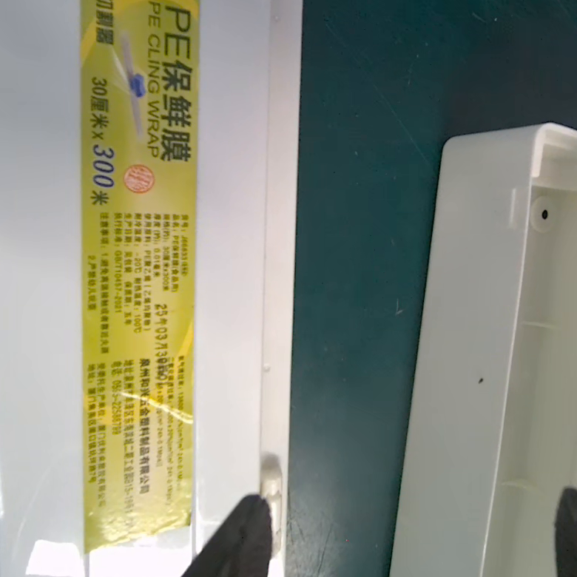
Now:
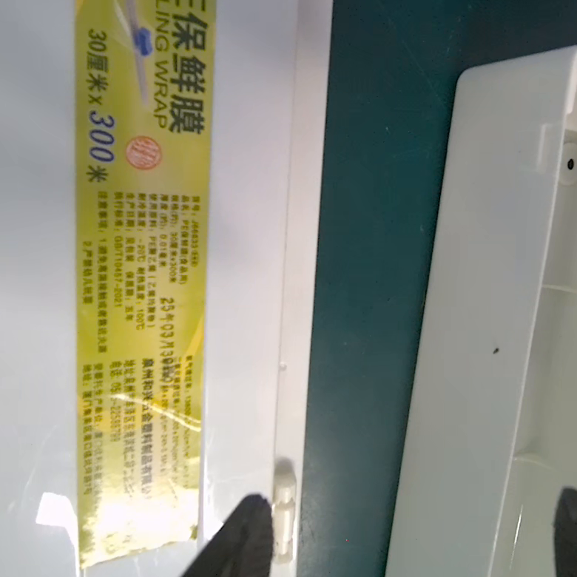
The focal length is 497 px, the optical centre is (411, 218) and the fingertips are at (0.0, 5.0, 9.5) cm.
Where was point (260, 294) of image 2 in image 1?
[243, 302]
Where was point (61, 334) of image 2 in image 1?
[68, 337]
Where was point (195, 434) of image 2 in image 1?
[187, 427]
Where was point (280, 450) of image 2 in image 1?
[266, 446]
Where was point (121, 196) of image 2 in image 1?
[120, 216]
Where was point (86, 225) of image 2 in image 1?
[90, 241]
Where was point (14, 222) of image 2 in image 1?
[28, 241]
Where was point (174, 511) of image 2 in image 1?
[170, 499]
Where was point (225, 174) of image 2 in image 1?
[210, 196]
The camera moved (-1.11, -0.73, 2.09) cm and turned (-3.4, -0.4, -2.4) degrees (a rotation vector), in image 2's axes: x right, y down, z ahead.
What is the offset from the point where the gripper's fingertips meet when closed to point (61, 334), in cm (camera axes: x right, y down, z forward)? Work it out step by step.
Same point in image 1: (68, 337)
Lens distortion: small
With the camera's turn undone = (68, 337) rotated by (3.4, 0.4, 2.4) degrees = (73, 292)
Shift in y = 292 − 334 = -42 px
Pixels from centre = 292 − 218 = 74 px
Depth = (focal length × move down − pixels from centre × move ahead) ÷ shift = (497 × (-0.73) − 74 × 2.09) ÷ (-42) = (-362.81 − 154.66) ÷ (-42) = -517.47 ÷ (-42) = 12.3 cm
Right of the camera ≈ -8.7 cm
Down from the camera ≈ 2.7 cm
Offset = (right, down, depth) − fingertips = (-8.7, 2.7, 12.3) − (0.0, 5.0, 9.5) = (-8.7, -2.3, 2.8) cm
Would the fingertips close on that exact spot? no
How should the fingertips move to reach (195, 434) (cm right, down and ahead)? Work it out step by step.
Same point in image 1: (187, 427)
Lens distortion: small
With the camera's turn undone = (187, 427) rotated by (3.4, 0.4, 2.4) degrees = (188, 383)
Shift in y = 383 − 434 = -51 px
Pixels from centre = 383 − 218 = 165 px
Depth = (focal length × move down − pixels from centre × move ahead) ÷ shift = (497 × (-0.73) − 165 × 2.09) ÷ (-51) = (-362.81 − 344.85) ÷ (-51) = -707.66 ÷ (-51) = 13.9 cm
Right of the camera ≈ -6.0 cm
Down from the camera ≈ 5.6 cm
Offset = (right, down, depth) − fingertips = (-6.0, 5.6, 13.9) − (0.0, 5.0, 9.5) = (-6.0, 0.6, 4.4) cm
Would the fingertips close on that exact spot? no
